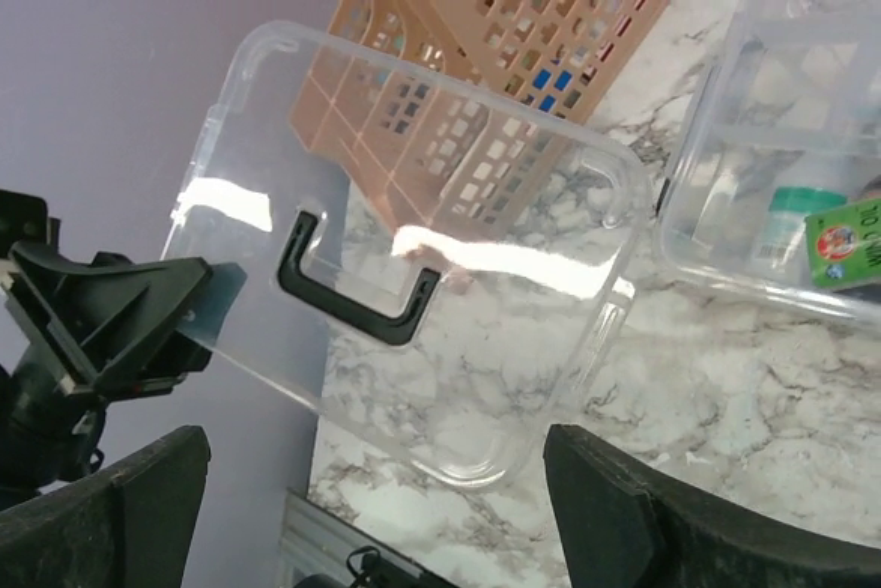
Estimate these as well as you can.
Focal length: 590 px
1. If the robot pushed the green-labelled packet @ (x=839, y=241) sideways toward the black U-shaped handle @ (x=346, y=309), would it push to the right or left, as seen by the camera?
Left.
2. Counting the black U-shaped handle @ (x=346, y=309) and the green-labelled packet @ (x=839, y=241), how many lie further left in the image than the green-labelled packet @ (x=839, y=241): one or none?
One.
